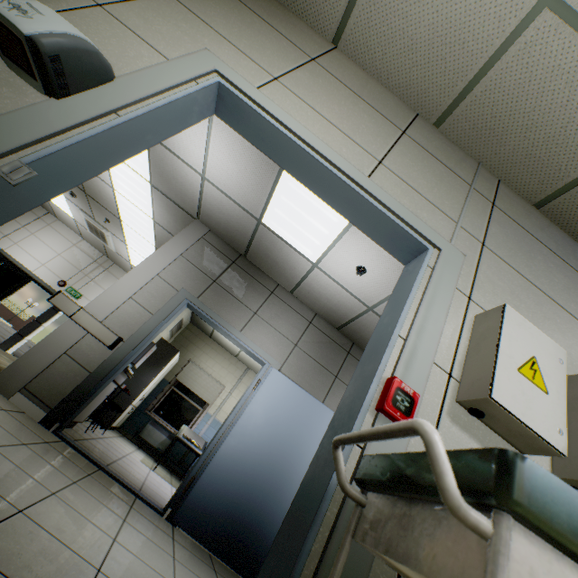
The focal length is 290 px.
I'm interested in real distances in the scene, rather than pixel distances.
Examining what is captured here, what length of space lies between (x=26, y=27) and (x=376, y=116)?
183cm

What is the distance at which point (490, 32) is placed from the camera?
69.6 inches

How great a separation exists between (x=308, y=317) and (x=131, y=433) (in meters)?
6.01

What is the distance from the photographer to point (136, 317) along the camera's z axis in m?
3.92

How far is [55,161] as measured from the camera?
1088mm

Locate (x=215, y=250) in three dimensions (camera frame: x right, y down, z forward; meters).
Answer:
(-1.22, -0.63, 4.78)

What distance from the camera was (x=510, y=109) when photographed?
1953 millimetres

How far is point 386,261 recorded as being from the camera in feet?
11.1

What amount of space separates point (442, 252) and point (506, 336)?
53 centimetres

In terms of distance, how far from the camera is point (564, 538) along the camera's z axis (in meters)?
0.39

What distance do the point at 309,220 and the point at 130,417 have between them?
7262 mm

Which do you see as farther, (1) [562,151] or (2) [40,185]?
(1) [562,151]

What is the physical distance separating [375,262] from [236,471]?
9.91 ft

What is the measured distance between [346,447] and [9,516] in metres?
1.66

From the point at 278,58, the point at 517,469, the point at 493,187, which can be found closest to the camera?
the point at 517,469

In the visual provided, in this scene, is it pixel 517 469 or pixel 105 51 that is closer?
pixel 517 469

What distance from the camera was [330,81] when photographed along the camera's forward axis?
198 centimetres

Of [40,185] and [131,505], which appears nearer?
[40,185]

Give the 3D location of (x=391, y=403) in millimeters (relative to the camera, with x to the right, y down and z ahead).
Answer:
(371, 413, 1046)

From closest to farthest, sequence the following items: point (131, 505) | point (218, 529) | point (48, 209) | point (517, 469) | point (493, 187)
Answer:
point (517, 469), point (493, 187), point (131, 505), point (218, 529), point (48, 209)

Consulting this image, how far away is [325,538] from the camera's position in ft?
2.77

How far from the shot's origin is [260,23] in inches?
77.9

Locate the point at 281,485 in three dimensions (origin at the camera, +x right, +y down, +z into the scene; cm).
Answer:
(-9, 240, 353)
